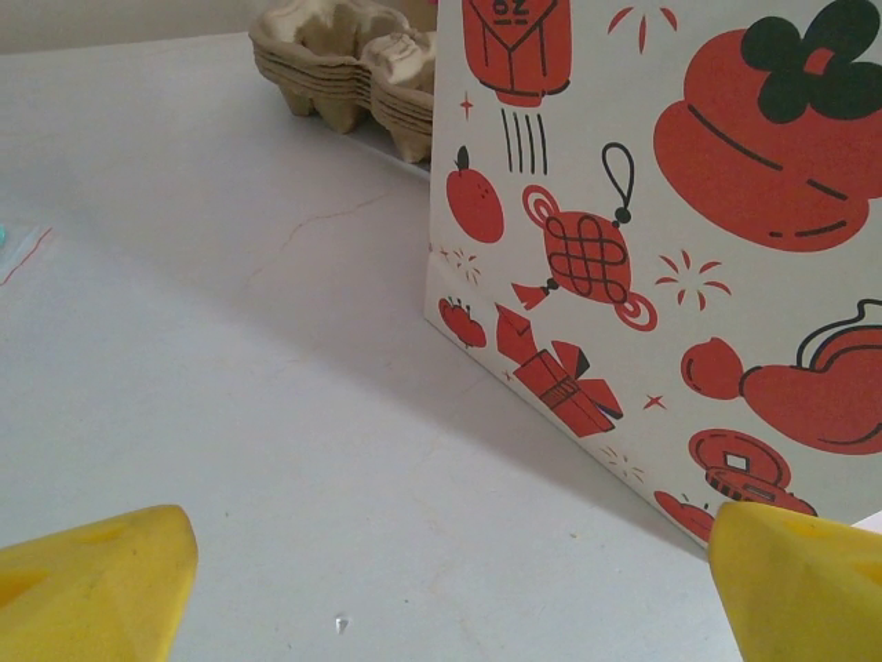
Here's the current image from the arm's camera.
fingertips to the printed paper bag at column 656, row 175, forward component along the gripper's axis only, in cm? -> 9.1 cm
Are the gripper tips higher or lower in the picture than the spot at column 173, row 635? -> higher
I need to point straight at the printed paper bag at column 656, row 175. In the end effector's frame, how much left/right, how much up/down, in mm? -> 60 mm right, then 45 mm up
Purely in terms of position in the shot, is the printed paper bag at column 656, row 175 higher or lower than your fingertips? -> higher
